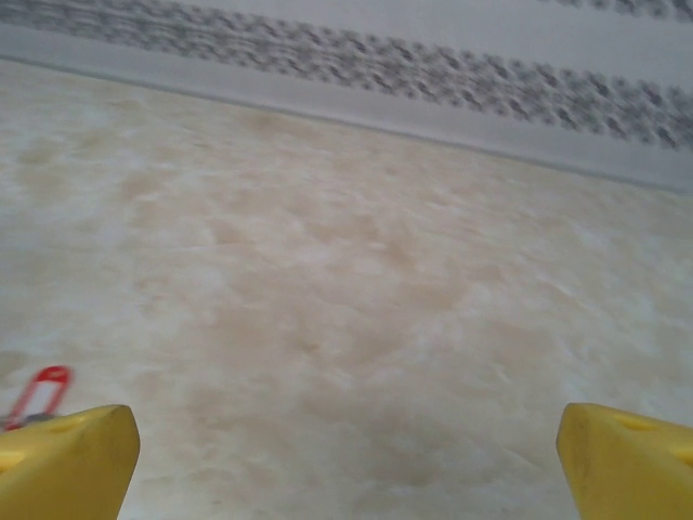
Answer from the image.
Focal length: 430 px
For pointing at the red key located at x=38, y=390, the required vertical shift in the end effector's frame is down.
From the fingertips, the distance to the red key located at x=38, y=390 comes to 0.285 meters.
